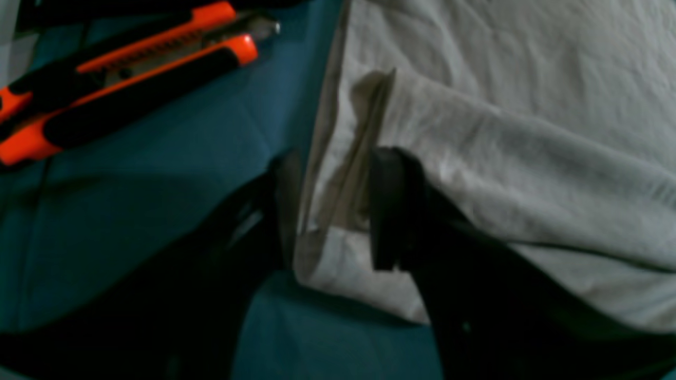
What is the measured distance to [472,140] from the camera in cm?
16.2

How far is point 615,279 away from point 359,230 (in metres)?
0.16

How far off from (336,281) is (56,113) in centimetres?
14.8

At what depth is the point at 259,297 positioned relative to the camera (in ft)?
0.48

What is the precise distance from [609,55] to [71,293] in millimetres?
339

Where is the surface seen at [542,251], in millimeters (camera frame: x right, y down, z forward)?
(118, 34, 169)

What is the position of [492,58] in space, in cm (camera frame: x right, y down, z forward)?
(9.1, -8.3, 17.5)

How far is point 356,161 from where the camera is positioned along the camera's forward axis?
156 millimetres

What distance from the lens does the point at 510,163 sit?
6.54 inches

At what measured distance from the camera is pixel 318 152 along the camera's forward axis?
0.508 ft

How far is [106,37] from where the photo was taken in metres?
0.14

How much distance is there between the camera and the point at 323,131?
0.511ft

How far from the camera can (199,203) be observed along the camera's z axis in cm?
14.6

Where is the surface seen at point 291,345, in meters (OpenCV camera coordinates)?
(-0.027, 0.078, 0.147)

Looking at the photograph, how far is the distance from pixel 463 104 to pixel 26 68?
224mm

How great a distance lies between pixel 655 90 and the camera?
0.19 m

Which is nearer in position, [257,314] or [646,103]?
[257,314]

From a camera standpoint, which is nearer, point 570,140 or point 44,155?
point 44,155

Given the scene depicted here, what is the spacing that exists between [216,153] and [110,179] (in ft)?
0.17

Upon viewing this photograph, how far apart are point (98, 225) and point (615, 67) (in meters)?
0.32
